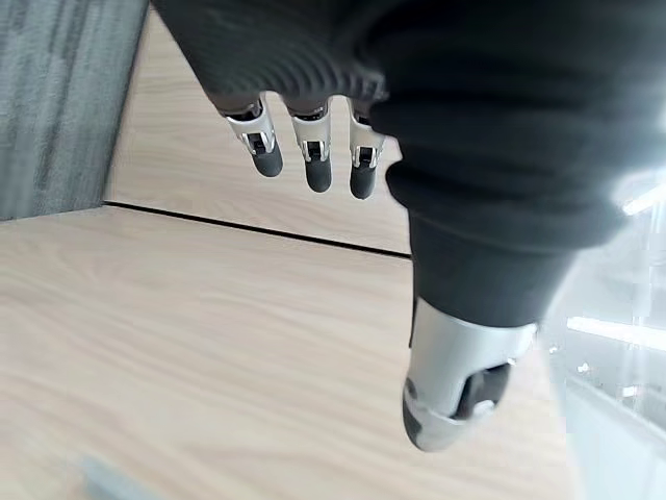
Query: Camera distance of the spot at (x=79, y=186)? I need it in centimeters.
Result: Approx. 65.4 centimeters.
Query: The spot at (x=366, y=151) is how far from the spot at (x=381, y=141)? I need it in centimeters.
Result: Approx. 1.3 centimeters.
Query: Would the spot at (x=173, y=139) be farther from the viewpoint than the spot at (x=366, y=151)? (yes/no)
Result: Yes.
